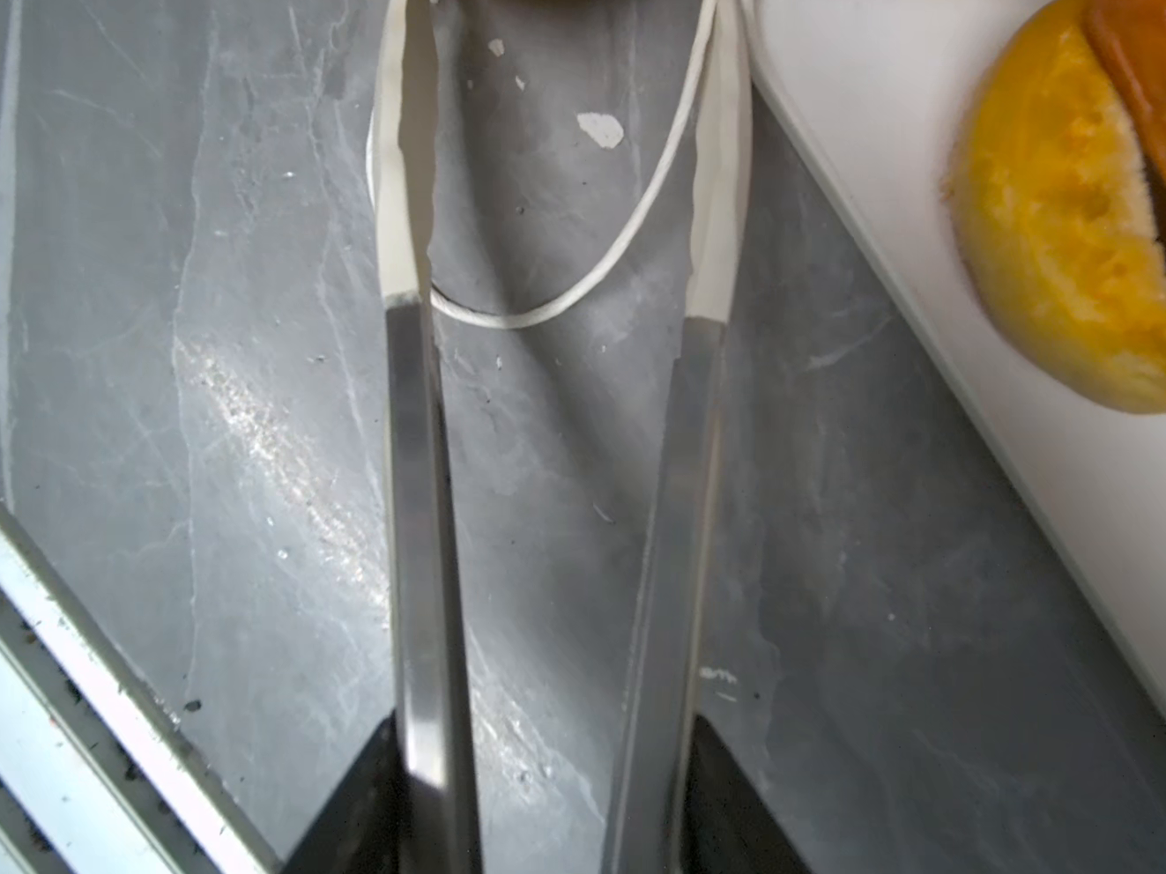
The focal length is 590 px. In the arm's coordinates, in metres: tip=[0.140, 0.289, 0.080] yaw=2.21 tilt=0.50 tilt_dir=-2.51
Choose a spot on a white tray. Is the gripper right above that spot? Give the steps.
White tray: at (880, 26)
Spot straight below the gripper: (532, 608)
Error right in the picture ≈ 0.097 m
Error up in the picture ≈ 0.152 m
Picture right, in the arm's axes = (cos(yaw), sin(yaw)) = (cos(2.21), sin(2.21)) = (-0.597, 0.803)
Picture up, in the arm's axes = (-sin(yaw), cos(yaw)) = (-0.803, -0.597)
Move = error right * picture right + error up * picture up = 0.097 * (-0.597, 0.803) + 0.152 * (-0.803, -0.597) = (-0.180, -0.013) m
Target = tip + move = (0.140, 0.289) + (-0.180, -0.013) = (-0.040, 0.276) m
Distance to move = sqrt((-0.180)^2 + (-0.013)^2) = 0.180 m
Lined up (within 0.02 m)? 0.180 >= 0.02, so no
